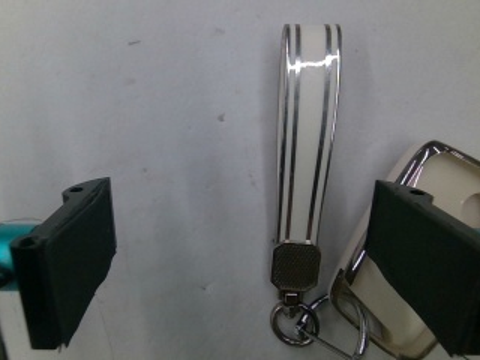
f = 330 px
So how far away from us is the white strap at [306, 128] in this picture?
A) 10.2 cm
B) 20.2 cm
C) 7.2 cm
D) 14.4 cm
A

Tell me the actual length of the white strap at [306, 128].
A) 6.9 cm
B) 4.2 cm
A

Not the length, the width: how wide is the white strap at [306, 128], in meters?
0.017 m

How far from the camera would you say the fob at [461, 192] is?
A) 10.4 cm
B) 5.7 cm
A

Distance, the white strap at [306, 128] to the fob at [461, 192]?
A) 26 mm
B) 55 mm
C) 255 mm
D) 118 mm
B

